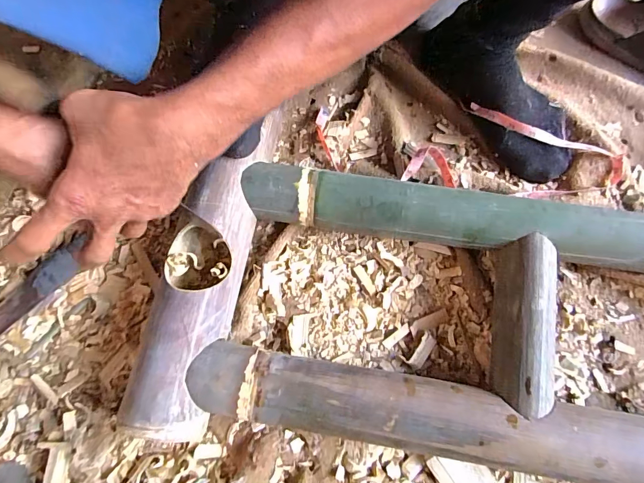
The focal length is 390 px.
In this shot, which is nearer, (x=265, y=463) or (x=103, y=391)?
(x=265, y=463)

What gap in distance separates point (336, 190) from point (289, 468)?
28.6 centimetres

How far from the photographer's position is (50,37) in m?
0.23

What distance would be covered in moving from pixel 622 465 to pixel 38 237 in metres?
0.49

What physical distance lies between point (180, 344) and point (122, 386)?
4.52 inches

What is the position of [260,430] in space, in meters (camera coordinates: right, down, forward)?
(-0.062, 0.192, 0.400)

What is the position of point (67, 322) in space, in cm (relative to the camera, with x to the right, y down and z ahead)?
(-28.4, 9.1, 44.6)

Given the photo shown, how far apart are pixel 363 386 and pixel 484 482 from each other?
157 millimetres

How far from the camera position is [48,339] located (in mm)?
443

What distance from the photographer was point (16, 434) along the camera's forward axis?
41.4cm

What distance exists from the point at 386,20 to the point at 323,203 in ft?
0.63

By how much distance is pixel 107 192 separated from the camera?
28.4cm

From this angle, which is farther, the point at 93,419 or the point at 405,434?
the point at 93,419

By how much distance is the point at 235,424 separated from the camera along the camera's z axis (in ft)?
1.32

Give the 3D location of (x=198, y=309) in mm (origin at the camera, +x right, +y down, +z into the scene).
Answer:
(-118, 65, 380)

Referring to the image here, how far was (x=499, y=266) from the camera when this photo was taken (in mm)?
399

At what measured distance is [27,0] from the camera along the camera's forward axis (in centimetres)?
22.0

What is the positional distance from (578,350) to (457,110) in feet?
1.03

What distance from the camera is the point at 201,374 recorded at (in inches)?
14.24

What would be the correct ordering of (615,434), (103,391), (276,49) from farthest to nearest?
(103,391) > (615,434) > (276,49)

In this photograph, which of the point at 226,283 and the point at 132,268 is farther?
the point at 132,268

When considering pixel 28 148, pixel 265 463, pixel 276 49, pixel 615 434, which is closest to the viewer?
pixel 276 49

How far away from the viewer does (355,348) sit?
42.3 centimetres
